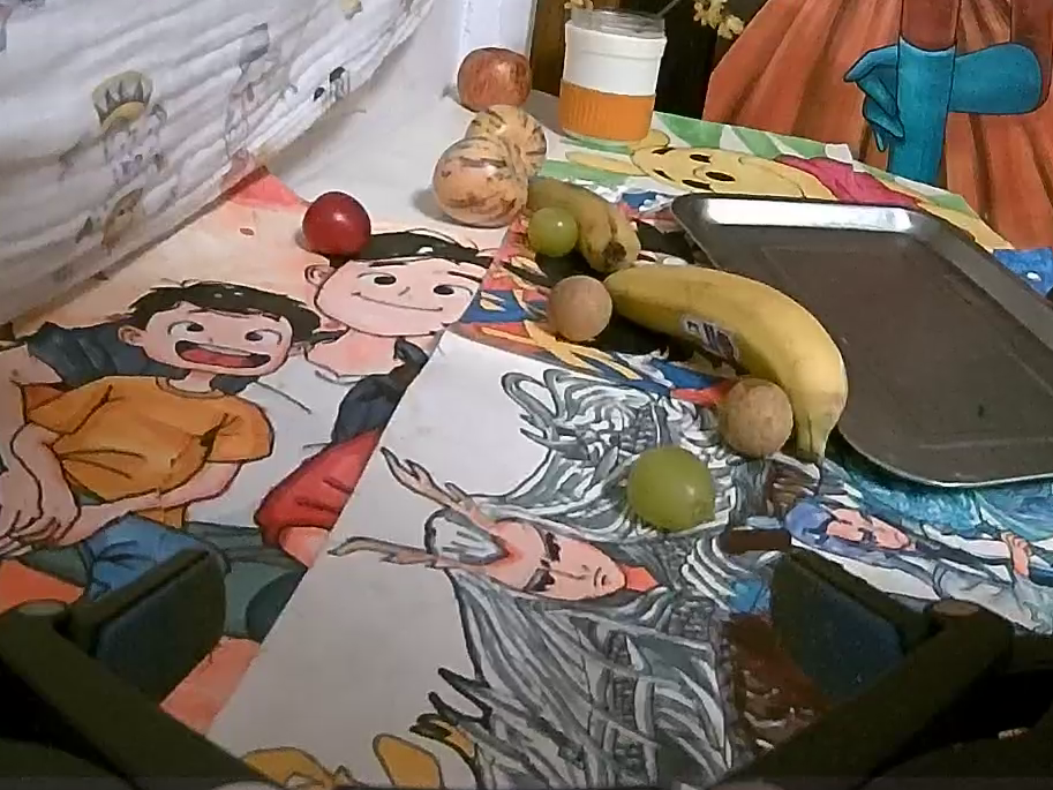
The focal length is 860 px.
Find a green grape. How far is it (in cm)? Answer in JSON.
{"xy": [671, 484], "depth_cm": 24.2}
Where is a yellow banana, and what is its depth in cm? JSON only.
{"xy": [735, 317], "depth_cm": 31.7}
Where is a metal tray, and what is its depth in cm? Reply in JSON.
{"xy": [972, 385], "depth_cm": 36.2}
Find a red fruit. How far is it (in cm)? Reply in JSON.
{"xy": [338, 230], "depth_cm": 39.7}
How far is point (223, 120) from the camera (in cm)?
35.5
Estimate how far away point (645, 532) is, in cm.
24.7
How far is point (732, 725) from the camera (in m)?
0.174
